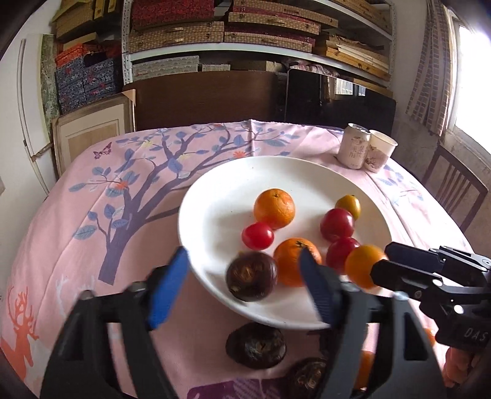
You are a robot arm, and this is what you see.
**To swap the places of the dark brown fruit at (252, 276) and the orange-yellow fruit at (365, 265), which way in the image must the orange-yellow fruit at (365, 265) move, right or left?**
left

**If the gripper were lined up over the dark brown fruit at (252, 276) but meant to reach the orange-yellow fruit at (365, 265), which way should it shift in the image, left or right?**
right

